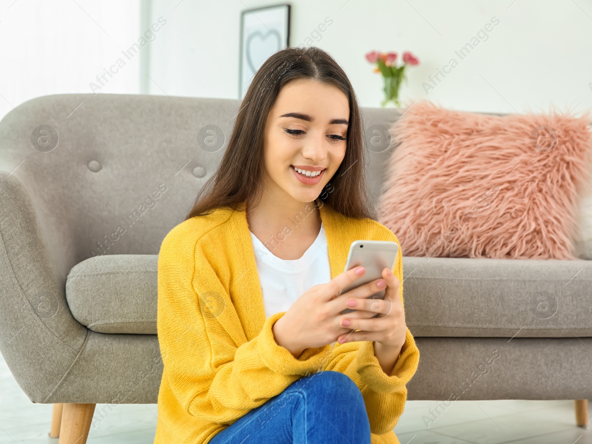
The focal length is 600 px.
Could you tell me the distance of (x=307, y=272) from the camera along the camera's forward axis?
3.37 feet

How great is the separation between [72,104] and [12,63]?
2.97m

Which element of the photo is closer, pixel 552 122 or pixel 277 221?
pixel 277 221

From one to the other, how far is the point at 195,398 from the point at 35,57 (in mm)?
4125

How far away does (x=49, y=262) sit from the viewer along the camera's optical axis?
1244mm

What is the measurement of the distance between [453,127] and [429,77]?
174cm

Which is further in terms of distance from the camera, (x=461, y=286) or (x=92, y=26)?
(x=92, y=26)

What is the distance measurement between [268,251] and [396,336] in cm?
30

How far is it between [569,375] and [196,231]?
3.15 ft

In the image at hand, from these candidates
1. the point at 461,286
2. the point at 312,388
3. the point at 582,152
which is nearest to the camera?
the point at 312,388

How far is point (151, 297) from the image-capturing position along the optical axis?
1.23 metres

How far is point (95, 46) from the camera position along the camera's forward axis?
14.9 ft

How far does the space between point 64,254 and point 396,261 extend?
832 mm

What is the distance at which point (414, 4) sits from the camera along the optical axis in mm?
3412

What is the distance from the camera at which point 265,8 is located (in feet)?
13.6

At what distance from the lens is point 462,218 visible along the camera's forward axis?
164 cm

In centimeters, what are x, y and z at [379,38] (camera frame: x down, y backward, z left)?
(-110, -360, -50)

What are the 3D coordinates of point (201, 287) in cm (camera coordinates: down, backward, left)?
(10, -91, 14)

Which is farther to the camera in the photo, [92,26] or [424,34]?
[92,26]

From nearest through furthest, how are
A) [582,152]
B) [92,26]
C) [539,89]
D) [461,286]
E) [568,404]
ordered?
1. [461,286]
2. [582,152]
3. [568,404]
4. [539,89]
5. [92,26]

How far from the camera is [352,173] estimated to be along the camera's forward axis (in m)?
1.10

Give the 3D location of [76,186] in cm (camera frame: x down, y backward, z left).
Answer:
(-10, -167, 61)

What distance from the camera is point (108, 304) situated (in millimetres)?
1220
